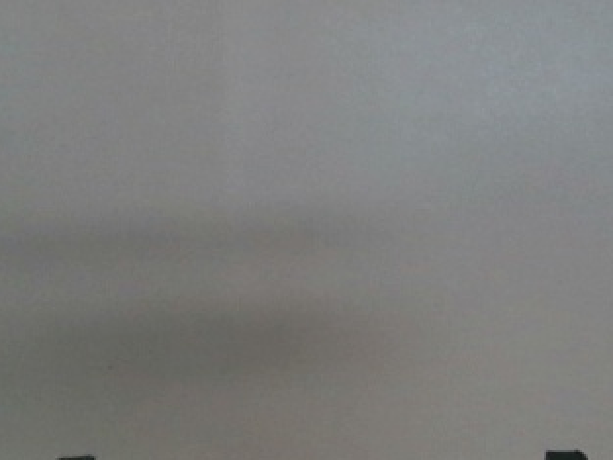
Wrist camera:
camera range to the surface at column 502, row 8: 57.3 cm
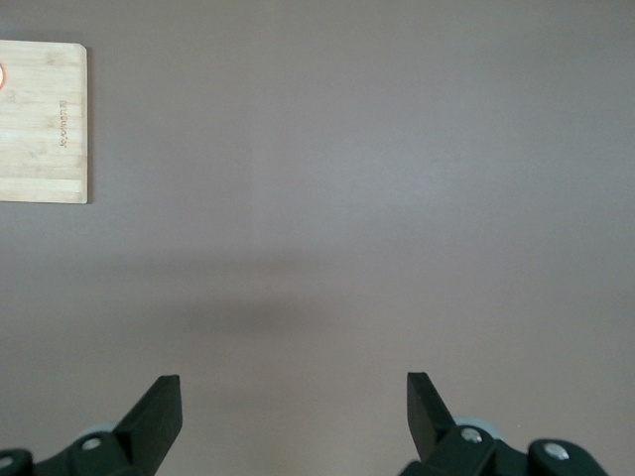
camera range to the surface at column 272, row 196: 60.3 cm
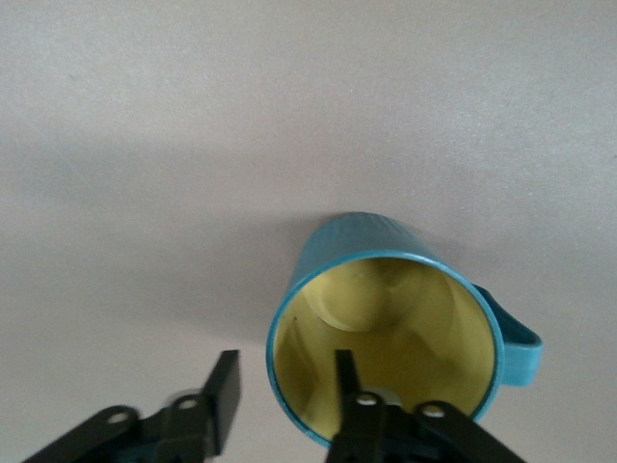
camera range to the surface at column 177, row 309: 23.3 cm
